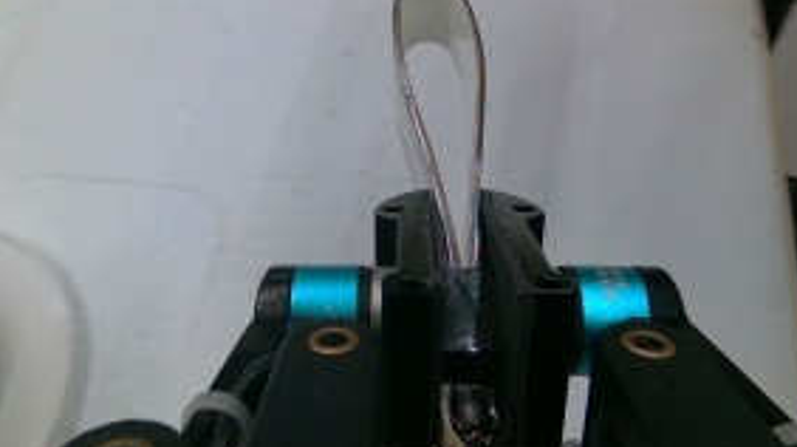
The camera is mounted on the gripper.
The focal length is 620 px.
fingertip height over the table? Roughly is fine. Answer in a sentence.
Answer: The drop is 16 centimetres.
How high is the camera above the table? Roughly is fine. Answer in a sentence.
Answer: It's 27 centimetres up.
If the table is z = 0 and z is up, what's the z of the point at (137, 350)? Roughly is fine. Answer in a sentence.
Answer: Its height is 0 centimetres.
